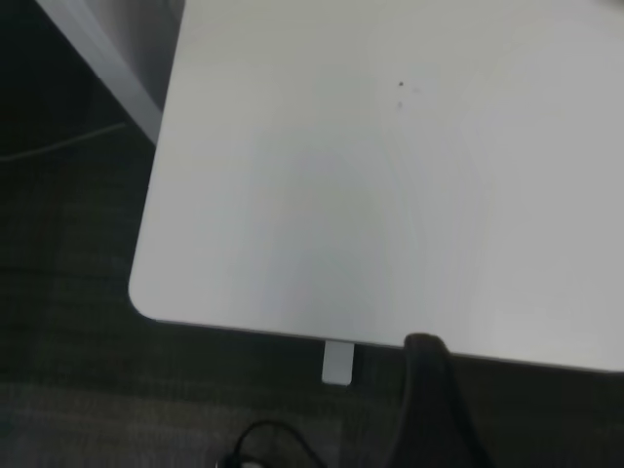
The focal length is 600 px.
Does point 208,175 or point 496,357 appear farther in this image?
point 208,175

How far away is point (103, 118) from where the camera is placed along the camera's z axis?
4.905 feet

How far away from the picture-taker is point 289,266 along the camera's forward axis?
509 millimetres

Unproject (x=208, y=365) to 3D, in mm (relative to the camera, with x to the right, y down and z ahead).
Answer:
(-233, 263, 1265)

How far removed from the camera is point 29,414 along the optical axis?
4.222 feet

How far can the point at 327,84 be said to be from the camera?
0.556 metres

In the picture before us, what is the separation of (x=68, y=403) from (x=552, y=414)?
0.982 meters

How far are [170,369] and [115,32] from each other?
33.88 inches

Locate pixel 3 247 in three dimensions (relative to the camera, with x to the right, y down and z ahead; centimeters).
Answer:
(-74.1, 1.4, 142.0)

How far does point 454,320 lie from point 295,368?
0.802 m

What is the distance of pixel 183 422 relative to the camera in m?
1.238

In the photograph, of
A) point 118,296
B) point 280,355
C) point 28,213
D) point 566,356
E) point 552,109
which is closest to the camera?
point 566,356

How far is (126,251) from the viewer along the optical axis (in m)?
1.375

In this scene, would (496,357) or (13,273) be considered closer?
(496,357)

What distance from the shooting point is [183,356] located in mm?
1278

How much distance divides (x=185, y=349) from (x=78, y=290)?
295 mm

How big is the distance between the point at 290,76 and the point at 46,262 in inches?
41.12

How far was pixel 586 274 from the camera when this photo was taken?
47.7 cm

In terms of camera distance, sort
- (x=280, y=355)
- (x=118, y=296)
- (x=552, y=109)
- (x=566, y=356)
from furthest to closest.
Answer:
(x=118, y=296)
(x=280, y=355)
(x=552, y=109)
(x=566, y=356)

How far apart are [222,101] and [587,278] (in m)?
0.354

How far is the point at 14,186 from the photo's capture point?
1468mm

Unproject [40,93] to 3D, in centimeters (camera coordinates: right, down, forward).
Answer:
(-71.1, -37.9, 154.3)

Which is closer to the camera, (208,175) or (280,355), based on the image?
(208,175)
